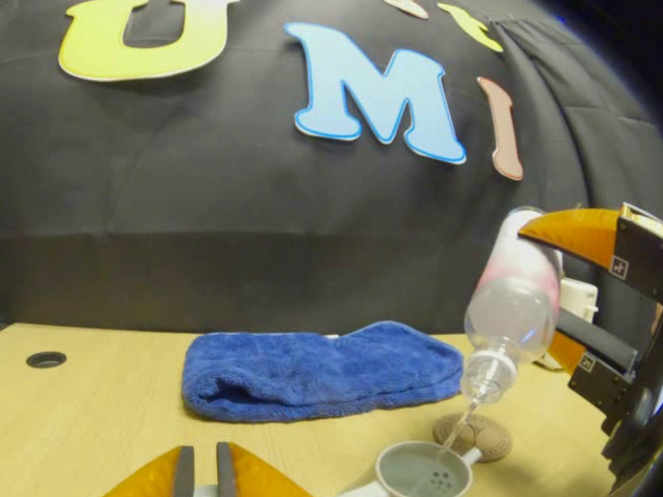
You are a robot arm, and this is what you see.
Operator: Could you check which is nearer to the camera, the round cork coaster at (473, 434) or the spot at (118, 82)?
Robot: The round cork coaster at (473, 434).
Operator: I need the actual distance from the round cork coaster at (473, 434) to the folded blue towel at (317, 373), not the on-screen one.
Robot: Around 19.9 centimeters.
Operator: Determine whether the folded blue towel at (317, 373) or the spot at (292, 244) is closer to the camera.
Robot: The folded blue towel at (317, 373).
Operator: Depth reading at the spot at (470, 203)?
Robot: Around 70.2 centimeters.
